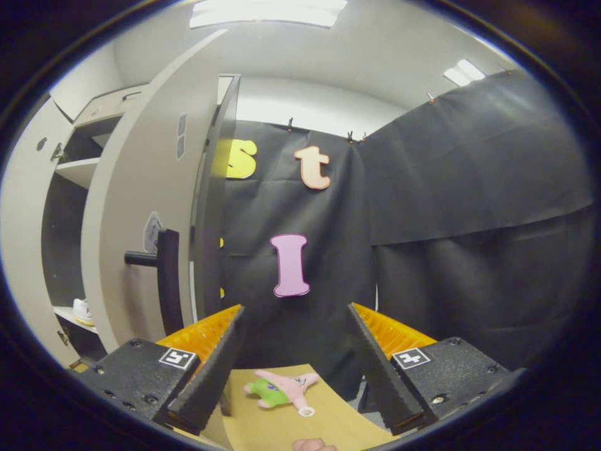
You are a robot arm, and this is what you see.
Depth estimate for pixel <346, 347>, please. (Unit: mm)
825 mm
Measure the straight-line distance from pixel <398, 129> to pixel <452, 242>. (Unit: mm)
634 mm
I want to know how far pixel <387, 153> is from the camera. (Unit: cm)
85.1 cm
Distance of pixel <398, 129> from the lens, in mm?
784 mm
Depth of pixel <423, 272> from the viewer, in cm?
67.2 cm
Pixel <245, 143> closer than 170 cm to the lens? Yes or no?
yes
